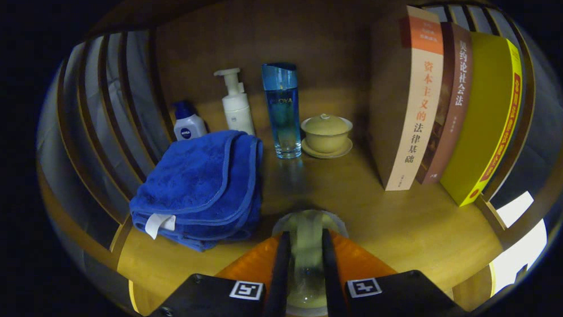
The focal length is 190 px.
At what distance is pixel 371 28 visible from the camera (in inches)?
8.43

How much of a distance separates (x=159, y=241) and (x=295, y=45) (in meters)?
0.42

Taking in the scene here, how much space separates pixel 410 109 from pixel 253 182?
198 millimetres

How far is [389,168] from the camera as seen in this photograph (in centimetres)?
22.2

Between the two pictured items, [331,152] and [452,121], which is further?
[331,152]

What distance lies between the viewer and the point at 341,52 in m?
0.27

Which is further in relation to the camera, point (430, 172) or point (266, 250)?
point (430, 172)

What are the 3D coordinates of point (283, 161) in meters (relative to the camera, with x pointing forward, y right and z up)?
(0.337, 0.003, -0.007)

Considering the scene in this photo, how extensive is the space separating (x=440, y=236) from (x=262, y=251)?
211 mm

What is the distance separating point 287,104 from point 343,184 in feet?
0.54

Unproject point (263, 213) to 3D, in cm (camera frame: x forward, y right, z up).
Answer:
(23.5, -2.5, -8.3)

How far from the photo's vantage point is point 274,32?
25.5 cm

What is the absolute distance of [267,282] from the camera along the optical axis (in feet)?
0.24

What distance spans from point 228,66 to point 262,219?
11.99 inches

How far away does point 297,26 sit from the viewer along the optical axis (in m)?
0.25

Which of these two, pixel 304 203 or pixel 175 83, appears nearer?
pixel 304 203

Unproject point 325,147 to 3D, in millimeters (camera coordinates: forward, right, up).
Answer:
(305, 73, 21)

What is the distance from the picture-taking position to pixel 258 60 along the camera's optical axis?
29.1 cm

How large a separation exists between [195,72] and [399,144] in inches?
14.89

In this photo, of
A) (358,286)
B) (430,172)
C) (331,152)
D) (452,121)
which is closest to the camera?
(358,286)

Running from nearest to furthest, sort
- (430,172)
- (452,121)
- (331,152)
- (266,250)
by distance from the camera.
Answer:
1. (266,250)
2. (452,121)
3. (430,172)
4. (331,152)

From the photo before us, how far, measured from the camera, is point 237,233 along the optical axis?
0.626ft

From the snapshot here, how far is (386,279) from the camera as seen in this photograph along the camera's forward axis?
0.182 ft
